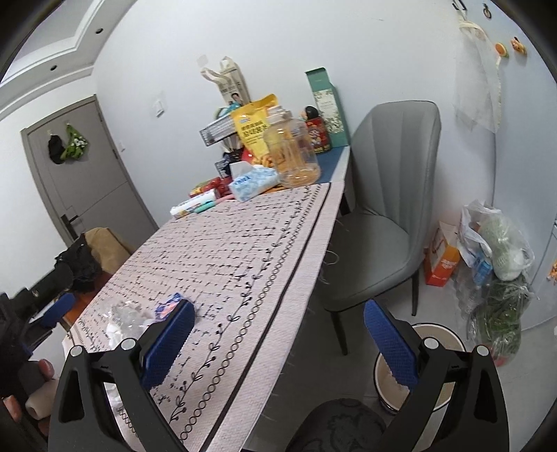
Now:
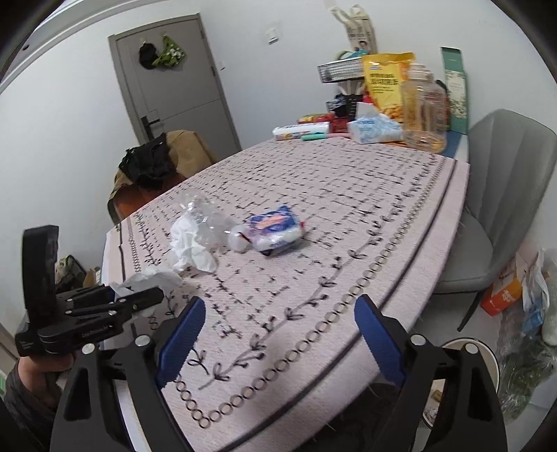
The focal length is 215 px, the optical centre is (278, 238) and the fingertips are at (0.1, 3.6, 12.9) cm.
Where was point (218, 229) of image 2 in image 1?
[135, 325]
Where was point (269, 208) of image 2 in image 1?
[171, 295]
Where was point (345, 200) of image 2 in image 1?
[224, 270]
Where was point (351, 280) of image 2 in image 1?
[230, 340]
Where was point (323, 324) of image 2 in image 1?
[216, 378]
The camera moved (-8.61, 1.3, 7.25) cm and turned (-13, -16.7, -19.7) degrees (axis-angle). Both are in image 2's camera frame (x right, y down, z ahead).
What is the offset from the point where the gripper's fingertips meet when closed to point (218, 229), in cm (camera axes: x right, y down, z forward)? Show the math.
Same point in image 1: (135, 325)
Lens distortion: too large to triangulate
Depth ≈ 26.0 cm
Right of the camera ≈ -7.5 cm
Down from the camera ≈ -1.2 cm
From the fingertips = (right, down, depth) − fingertips = (-7.5, -1.2, 26.0) − (0.1, 3.6, 12.9) = (-7.6, -4.8, 13.1) cm
Would closing now pinch that exact spot? no
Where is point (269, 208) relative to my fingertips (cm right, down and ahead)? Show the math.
Same point in image 1: (171, 295)
Lens distortion: too large to triangulate
Depth ≈ 34.1 cm
Right of the camera = (x − centre x) × depth ÷ focal length = (269 − 278) × 34.1 ÷ 215 = -1.4 cm
Down from the camera = (y − centre y) × depth ÷ focal length = (208 − 238) × 34.1 ÷ 215 = -4.8 cm
From the fingertips = (right, down, depth) − fingertips = (-1.4, -4.8, 34.1) − (0.1, 3.6, 12.9) = (-1.5, -8.4, 21.2) cm
Would closing now pinch that exact spot? no
